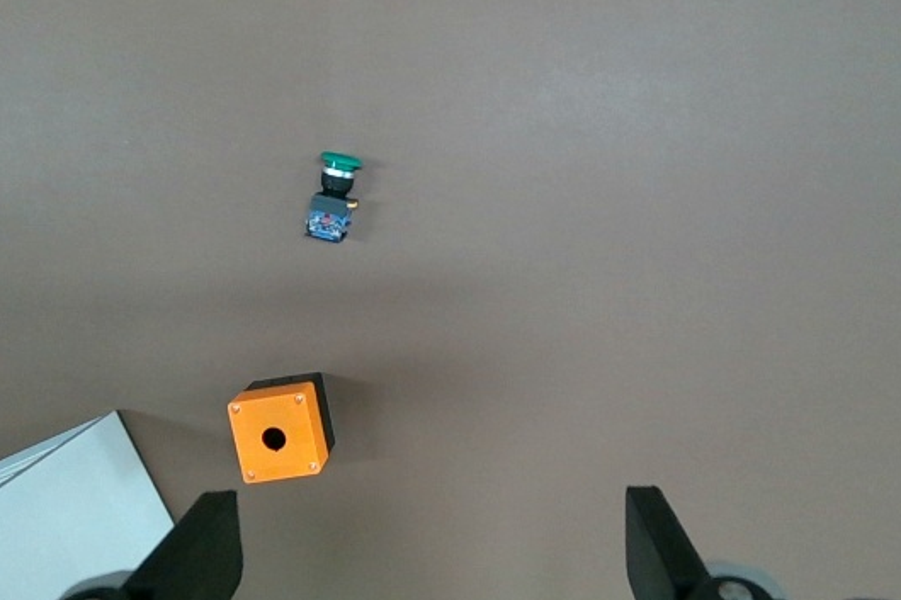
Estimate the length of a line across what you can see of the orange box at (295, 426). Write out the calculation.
Actual size ≈ 8.9 cm
Edge pixels: (233, 436), (330, 421)
Size in pixels = sqrt((330 - 233)^2 + (436 - 421)^2) = 98 px
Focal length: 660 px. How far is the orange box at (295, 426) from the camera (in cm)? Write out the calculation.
Distance = focal length * actual size / size in pixels = 660 * 8.9 / 98 = 59.9 cm
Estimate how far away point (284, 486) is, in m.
0.67
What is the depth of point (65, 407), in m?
0.66
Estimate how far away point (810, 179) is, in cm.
61.3
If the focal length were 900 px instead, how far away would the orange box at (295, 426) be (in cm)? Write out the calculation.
Distance = focal length * actual size / size in pixels = 900 * 8.9 / 98 = 81.7 cm
